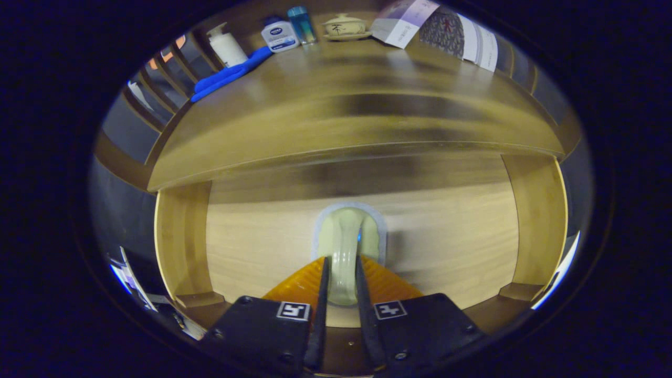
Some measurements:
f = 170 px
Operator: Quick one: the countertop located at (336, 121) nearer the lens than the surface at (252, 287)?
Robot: Yep.
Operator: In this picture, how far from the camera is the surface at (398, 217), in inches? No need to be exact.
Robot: Close to 7 inches.
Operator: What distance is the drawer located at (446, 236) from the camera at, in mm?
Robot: Estimated at 159 millimeters.
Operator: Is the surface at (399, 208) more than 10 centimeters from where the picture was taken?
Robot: Yep.
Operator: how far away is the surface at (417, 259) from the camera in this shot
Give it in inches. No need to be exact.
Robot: Somewhere near 6 inches.
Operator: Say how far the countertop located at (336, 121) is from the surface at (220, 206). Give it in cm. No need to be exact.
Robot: Straight line: 24 centimeters.
